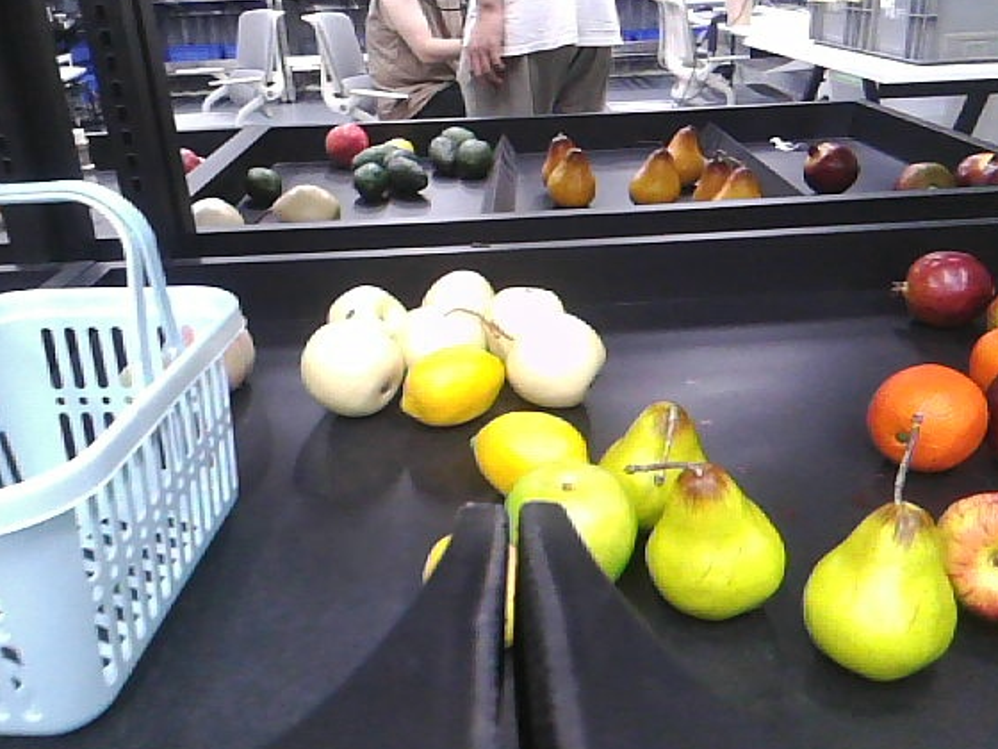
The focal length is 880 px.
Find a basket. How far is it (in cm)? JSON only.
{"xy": [82, 482], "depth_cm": 39.7}
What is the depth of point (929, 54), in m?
2.248
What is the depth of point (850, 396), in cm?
76.4
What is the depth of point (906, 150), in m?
1.530
